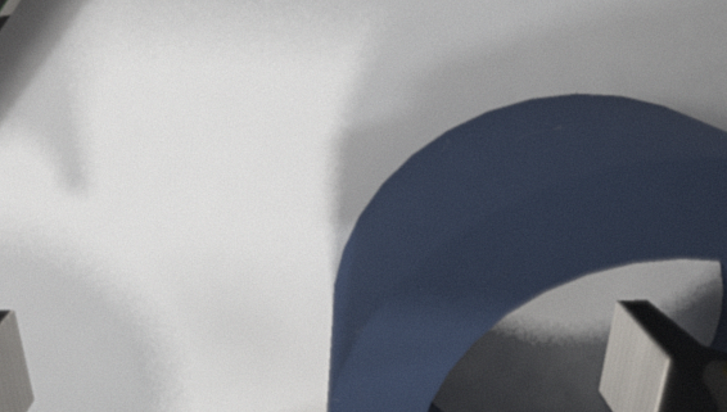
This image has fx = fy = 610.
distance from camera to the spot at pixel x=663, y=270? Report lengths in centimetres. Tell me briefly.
Along the camera's viewing axis, the spot at pixel x=663, y=270 is 14.7 centimetres out.
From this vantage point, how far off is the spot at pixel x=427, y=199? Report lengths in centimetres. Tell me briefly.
The estimated depth of the spot at pixel x=427, y=199 from the camera is 10.9 centimetres.
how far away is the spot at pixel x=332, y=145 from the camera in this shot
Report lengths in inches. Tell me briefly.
The spot at pixel x=332, y=145 appears at a camera distance of 5.3 inches.
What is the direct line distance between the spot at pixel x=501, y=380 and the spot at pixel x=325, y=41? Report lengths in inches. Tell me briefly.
Between the spot at pixel x=501, y=380 and the spot at pixel x=325, y=41, the distance is 3.7 inches.
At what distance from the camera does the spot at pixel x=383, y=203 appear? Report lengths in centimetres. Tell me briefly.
The camera is separated from the spot at pixel x=383, y=203 by 12.7 centimetres.
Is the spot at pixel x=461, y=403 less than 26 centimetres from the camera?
yes
